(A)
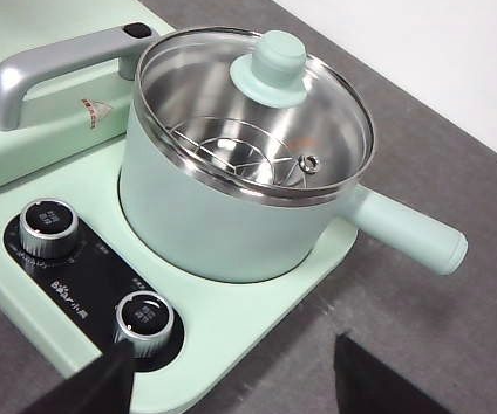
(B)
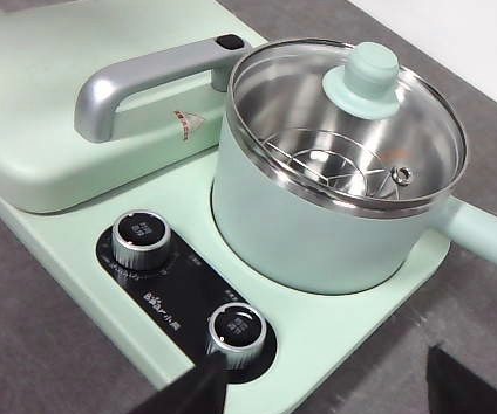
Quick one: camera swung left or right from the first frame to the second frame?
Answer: left
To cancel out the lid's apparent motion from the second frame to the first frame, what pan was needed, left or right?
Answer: left
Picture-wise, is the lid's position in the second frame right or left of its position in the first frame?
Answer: right
